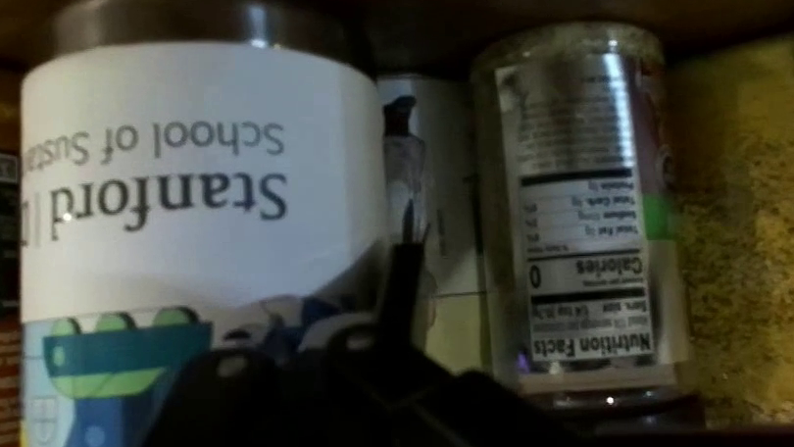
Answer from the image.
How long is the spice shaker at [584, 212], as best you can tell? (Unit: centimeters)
Estimated 9.6 centimeters.
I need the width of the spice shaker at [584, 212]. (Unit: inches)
Around 2.0 inches, I'd say.
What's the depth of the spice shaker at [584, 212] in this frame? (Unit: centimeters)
I'd say 17.8 centimeters.
